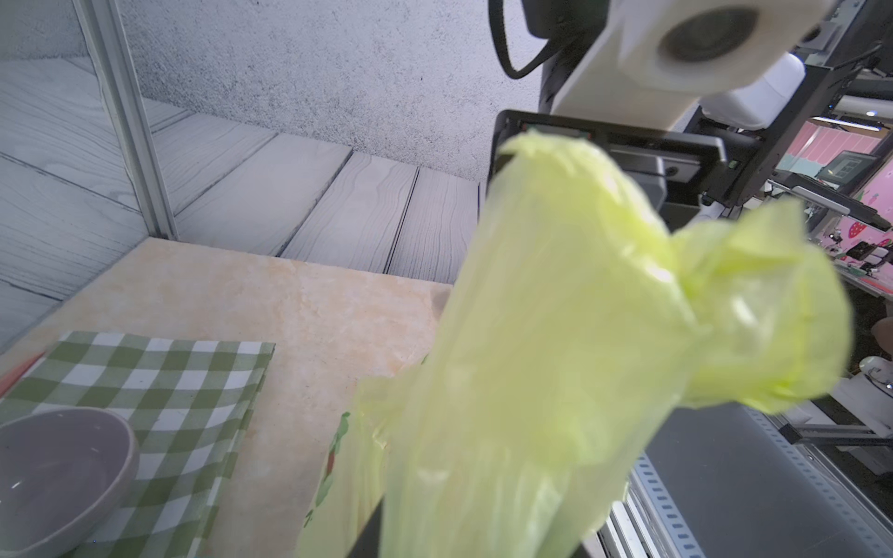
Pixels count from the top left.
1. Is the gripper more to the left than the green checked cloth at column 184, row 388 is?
No.
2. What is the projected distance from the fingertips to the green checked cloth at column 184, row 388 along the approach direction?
Approximately 21.3 centimeters.
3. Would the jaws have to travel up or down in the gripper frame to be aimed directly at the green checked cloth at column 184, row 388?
Down.
